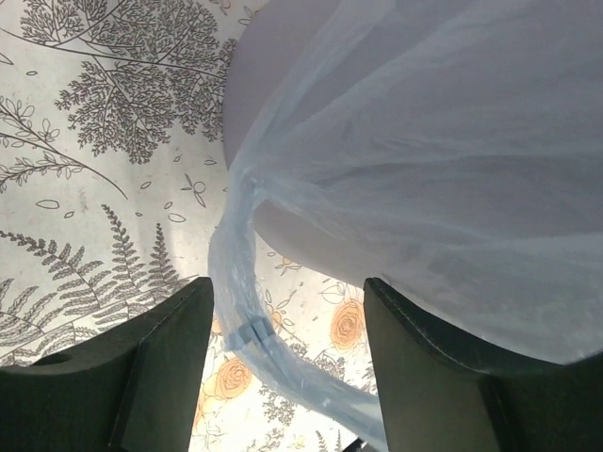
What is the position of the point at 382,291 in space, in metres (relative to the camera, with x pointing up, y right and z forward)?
(-0.020, 0.025, 0.125)

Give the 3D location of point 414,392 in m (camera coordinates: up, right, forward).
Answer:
(-0.036, 0.024, 0.086)

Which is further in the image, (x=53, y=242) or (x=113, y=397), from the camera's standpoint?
(x=53, y=242)

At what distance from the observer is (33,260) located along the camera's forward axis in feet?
0.554

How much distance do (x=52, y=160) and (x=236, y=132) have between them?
9.0 cm

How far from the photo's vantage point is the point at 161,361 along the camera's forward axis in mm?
87

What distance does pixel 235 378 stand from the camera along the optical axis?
248 millimetres

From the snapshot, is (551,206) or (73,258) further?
(73,258)

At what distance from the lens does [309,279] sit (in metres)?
0.284

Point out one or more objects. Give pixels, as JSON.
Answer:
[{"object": "bin wall", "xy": [318, 254]}, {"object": "twisted bag strip", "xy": [248, 311]}]

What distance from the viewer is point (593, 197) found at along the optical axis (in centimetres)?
11.3

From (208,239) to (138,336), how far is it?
140mm

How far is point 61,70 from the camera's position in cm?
16.9

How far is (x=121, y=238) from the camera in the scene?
19.3cm

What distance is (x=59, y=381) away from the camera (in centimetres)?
5.0

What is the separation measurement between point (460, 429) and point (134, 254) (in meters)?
0.173

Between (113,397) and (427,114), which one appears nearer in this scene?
(113,397)

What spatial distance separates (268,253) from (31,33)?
160 mm
